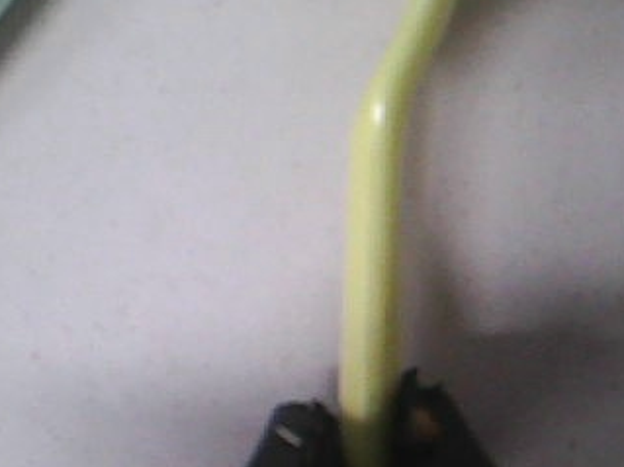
Depth of the spot at pixel (178, 260) from the viewer?
Answer: 5.6 in
How far into the scene is the spot at pixel (433, 104), counting from the camera?
Answer: 5.1 in
For this image, determine the depth of the spot at pixel (525, 335).
Answer: 5.1 in
From the spot at pixel (472, 116), how far is the spot at pixel (300, 362)?
Answer: 1.7 in
Can you tell how far the spot at pixel (300, 362) is from the camera?
Answer: 5.4 in
Camera-to-spot at pixel (413, 49) range?
Answer: 4.9 in
Estimate how far from the lens the spot at pixel (196, 186) is.
Answer: 5.5 in
